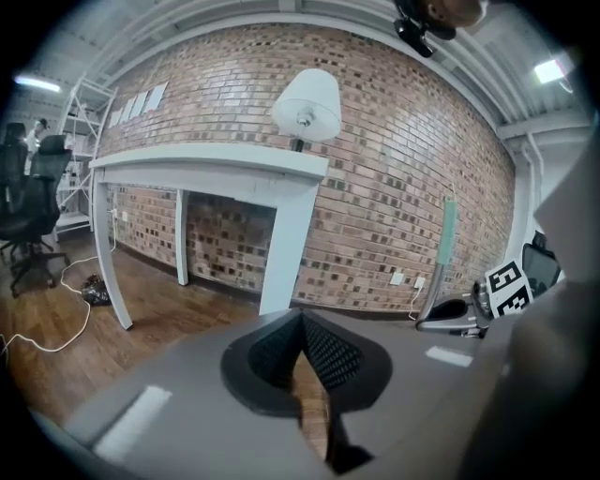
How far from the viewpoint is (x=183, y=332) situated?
513 millimetres

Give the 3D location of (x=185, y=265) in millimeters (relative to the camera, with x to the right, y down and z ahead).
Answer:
(-791, 180, 817)

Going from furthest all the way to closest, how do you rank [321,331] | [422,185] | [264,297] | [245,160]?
[422,185] > [264,297] > [245,160] > [321,331]

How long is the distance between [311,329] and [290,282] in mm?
132

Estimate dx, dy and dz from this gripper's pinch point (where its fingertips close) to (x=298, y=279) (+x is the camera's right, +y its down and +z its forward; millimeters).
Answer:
(-11, 201, 764)

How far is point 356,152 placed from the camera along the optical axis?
0.71m

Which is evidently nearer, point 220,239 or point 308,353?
point 308,353

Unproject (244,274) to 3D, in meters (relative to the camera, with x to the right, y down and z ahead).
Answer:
(-0.356, 0.224, 0.869)

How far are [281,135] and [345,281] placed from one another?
975mm

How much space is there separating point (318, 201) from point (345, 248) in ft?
1.08

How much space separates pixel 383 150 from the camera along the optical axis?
69.9cm

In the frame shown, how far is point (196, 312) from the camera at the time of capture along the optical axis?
66.6cm

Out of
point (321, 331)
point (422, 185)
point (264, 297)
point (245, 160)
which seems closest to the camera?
point (321, 331)

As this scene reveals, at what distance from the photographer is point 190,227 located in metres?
0.80

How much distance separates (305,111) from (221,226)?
2.446 ft

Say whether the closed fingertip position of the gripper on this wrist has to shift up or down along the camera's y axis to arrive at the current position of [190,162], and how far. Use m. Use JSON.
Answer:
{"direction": "up", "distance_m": 0.185}

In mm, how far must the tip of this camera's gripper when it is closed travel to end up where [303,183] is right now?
153

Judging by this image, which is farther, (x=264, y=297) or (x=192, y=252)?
(x=192, y=252)

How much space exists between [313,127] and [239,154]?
1.094 ft

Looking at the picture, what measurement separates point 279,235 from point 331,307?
890mm

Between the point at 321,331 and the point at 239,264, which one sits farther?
the point at 239,264

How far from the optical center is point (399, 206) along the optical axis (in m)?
0.77

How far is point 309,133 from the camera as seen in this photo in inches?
15.33

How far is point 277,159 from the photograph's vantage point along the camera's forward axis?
0.16 m

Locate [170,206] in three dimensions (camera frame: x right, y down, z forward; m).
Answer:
(-0.904, -0.233, 0.773)

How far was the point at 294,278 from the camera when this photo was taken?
220mm

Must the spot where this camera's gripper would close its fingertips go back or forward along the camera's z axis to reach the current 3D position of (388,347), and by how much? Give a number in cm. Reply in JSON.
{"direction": "back", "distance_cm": 6.2}
